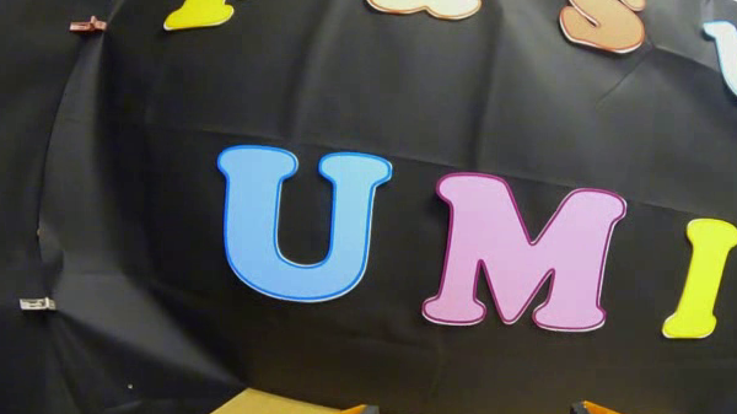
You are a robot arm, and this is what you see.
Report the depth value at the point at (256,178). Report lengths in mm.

It's about 718 millimeters away.

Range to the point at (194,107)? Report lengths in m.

About 0.74 meters.

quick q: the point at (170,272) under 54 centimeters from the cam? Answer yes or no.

no

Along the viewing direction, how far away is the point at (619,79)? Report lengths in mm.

Depth: 613 millimeters.

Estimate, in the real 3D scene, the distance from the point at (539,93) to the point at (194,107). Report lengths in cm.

I'd say 67 centimeters.

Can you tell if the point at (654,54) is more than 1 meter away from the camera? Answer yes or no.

no

